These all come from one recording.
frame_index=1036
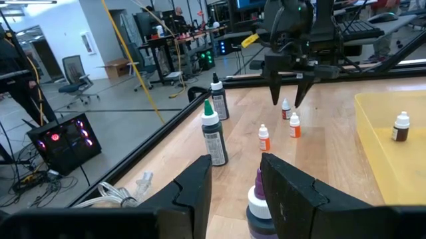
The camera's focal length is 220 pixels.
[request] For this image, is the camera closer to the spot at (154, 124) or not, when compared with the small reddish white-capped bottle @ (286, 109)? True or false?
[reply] false
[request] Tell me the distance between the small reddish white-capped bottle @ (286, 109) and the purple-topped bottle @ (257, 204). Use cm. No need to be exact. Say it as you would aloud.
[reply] thirty-three centimetres
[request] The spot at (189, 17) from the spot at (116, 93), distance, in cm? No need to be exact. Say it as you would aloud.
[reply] two hundred twenty-one centimetres
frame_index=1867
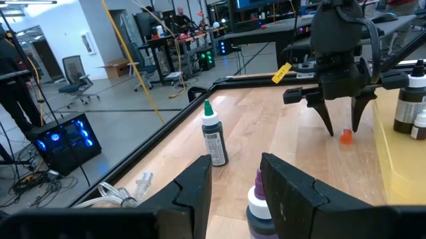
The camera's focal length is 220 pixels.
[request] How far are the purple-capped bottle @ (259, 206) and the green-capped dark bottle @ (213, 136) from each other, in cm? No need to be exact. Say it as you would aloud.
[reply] seventeen centimetres
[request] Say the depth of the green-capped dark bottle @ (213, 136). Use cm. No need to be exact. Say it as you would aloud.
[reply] thirty-six centimetres
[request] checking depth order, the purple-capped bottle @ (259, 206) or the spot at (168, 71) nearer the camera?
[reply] the purple-capped bottle @ (259, 206)
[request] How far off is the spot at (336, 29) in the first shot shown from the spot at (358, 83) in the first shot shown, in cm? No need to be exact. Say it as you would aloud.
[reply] seventeen centimetres
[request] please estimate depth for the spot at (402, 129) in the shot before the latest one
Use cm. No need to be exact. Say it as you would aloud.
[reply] thirty-four centimetres
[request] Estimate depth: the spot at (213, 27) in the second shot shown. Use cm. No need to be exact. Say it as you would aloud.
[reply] four hundred thirteen centimetres
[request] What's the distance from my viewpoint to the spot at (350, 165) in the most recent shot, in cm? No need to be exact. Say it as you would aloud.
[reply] thirty-three centimetres
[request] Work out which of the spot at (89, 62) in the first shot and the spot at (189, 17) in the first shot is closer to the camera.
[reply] the spot at (189, 17) in the first shot
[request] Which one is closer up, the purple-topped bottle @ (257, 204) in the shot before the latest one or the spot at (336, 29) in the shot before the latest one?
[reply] the purple-topped bottle @ (257, 204) in the shot before the latest one
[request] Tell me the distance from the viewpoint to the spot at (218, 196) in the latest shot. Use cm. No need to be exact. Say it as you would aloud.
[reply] thirty-two centimetres
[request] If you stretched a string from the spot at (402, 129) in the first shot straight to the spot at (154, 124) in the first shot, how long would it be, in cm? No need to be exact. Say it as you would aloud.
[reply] two hundred sixty-one centimetres
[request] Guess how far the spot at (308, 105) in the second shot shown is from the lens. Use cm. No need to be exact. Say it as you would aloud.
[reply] thirty-nine centimetres
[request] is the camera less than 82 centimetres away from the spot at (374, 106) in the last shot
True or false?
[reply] true
